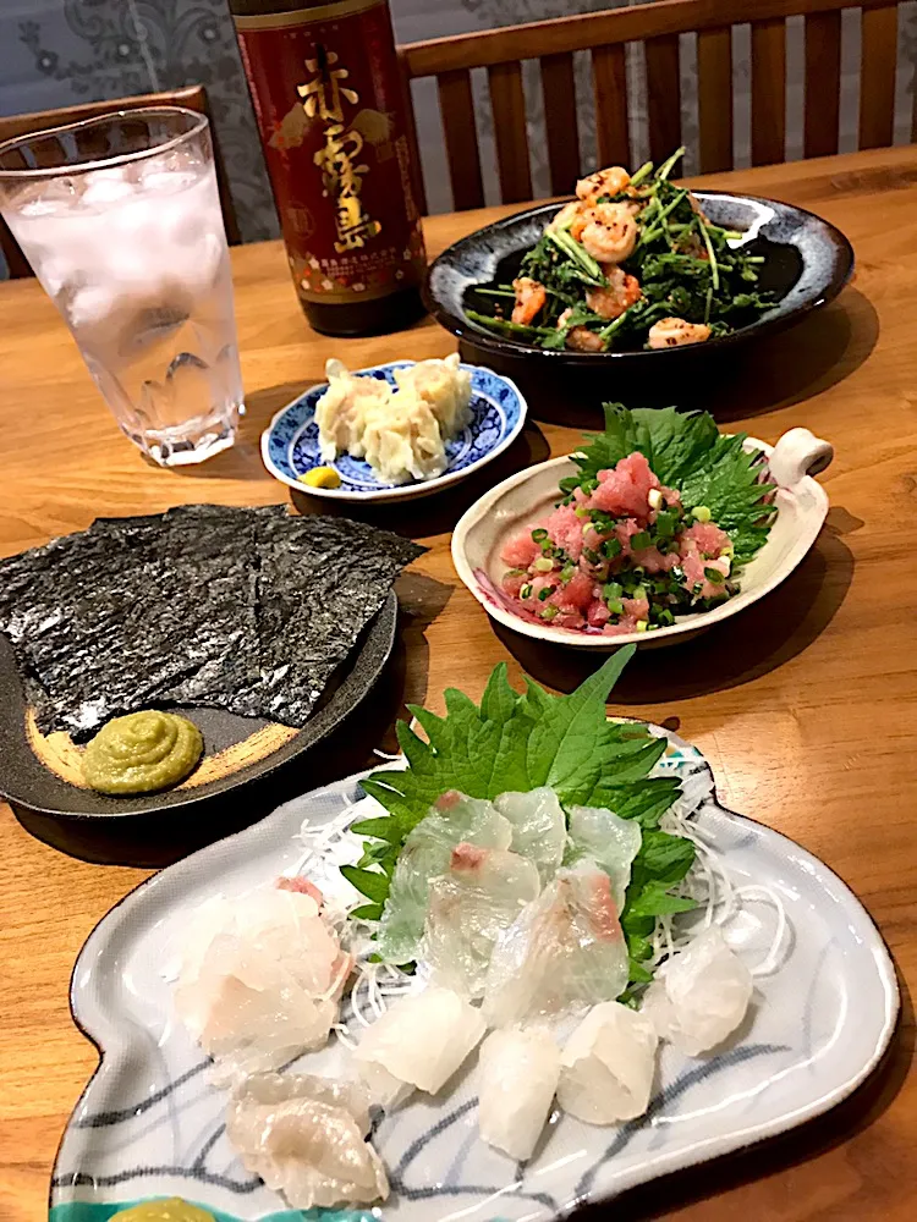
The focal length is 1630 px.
- How far back from the lens is the blue and white plate @ (x=360, y=475) (centimeters)? Reply in plain English.
- Close to 74.4cm.
- Roughly how much farther back than the small oval bowl @ (x=544, y=495) is the black oval plate @ (x=775, y=238) (centimeters)? Reply in plain English.
- Around 15.2cm, I think.
- what depth is point (x=597, y=293) at
Give it in centimeters. Reply in plain English.
- Close to 79.6cm.
- Work out how far the sashimi slice @ (x=559, y=952) is from the camera's viewpoint. Give it in centimeters. Reply in plain English.
- I'd estimate 51.2cm.
- Of point (x=435, y=917) and point (x=203, y=535), which is a longer way from the camera? Reply in plain English.
- Point (x=203, y=535) sits farther back.
